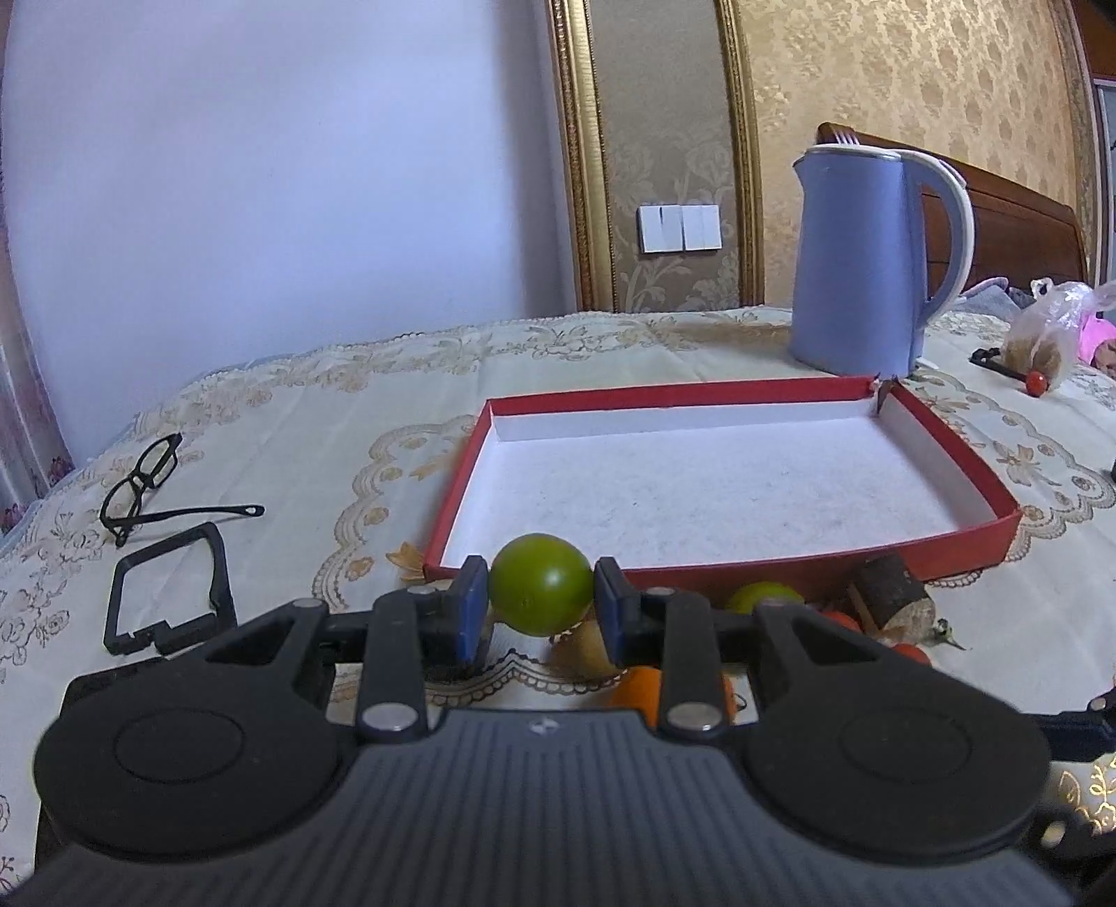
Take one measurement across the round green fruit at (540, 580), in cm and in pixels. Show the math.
True size ≈ 3.1 cm
Opposite edges: (540, 533), (540, 636)
Size in the image = 636 - 533 = 103 px
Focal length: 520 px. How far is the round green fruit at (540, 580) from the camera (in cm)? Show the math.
Distance from the camera = focal length × true size / size in the image = 520 × 3.1 / 103 = 15.7 cm
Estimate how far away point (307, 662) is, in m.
0.075
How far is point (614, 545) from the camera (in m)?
0.270
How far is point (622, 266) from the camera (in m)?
0.925
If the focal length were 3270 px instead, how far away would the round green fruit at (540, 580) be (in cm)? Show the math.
Distance from the camera = focal length × true size / size in the image = 3270 × 3.1 / 103 = 98.4 cm
